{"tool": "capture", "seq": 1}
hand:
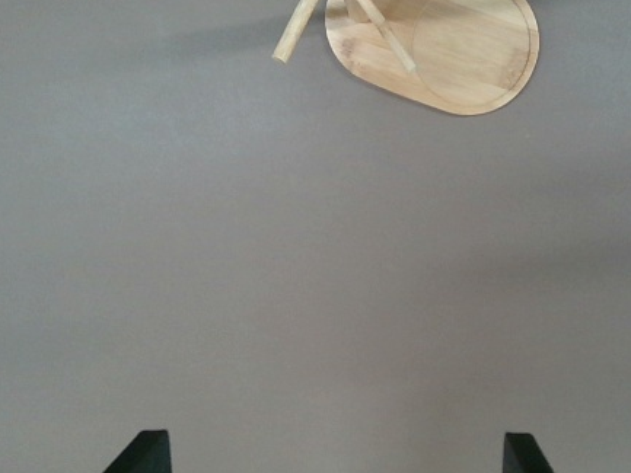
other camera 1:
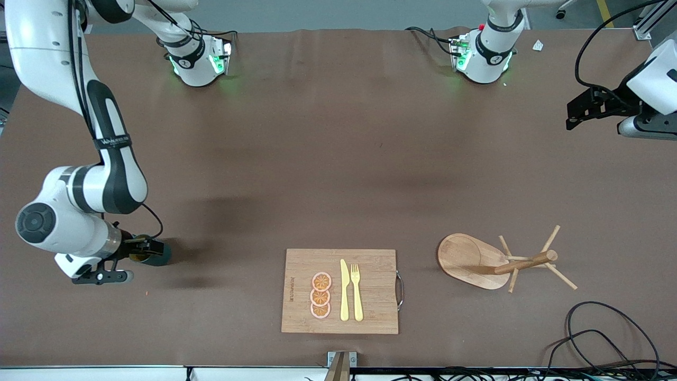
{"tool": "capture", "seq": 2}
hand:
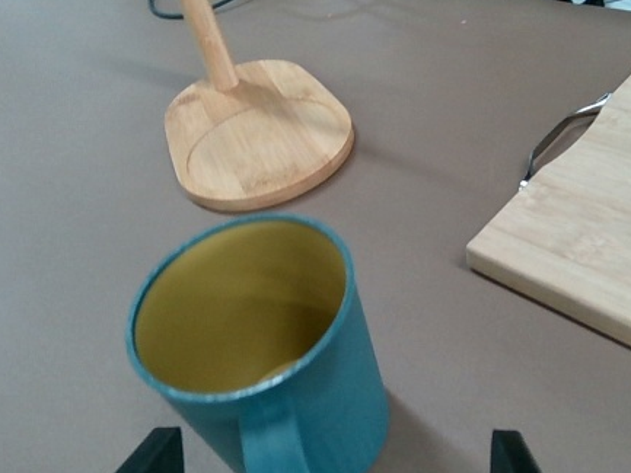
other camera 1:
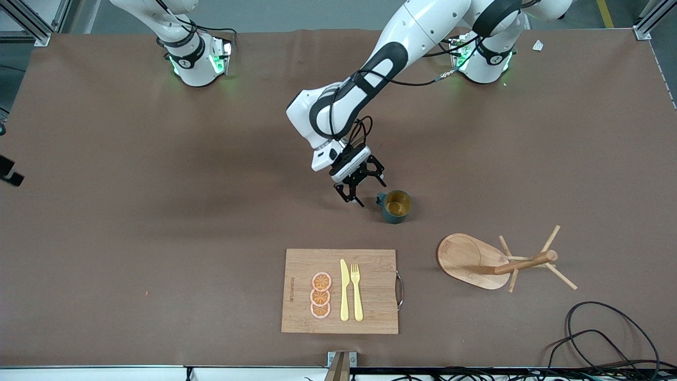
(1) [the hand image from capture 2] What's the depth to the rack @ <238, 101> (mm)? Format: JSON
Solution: {"estimate_mm": 496}
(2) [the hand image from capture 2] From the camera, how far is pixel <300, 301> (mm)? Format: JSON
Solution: {"estimate_mm": 261}
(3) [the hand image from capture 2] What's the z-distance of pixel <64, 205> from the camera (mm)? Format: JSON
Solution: {"estimate_mm": 463}
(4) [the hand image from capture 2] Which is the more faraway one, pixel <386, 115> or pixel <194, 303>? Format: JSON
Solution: {"estimate": "pixel <386, 115>"}
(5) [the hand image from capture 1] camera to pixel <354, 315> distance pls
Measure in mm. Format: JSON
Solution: {"estimate_mm": 638}
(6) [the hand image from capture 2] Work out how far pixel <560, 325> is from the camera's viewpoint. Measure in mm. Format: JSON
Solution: {"estimate_mm": 267}
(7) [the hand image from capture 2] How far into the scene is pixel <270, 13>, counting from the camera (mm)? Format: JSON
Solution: {"estimate_mm": 658}
